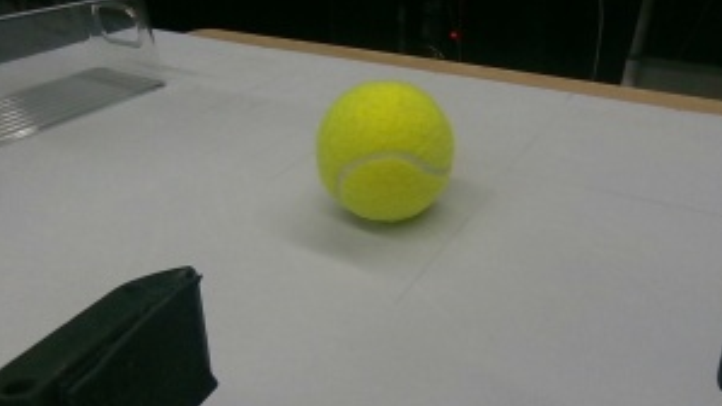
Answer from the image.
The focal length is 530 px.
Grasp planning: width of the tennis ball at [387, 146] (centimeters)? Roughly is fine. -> About 6 centimetres.
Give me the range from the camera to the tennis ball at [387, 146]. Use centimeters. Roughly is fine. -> I'd say 22 centimetres.
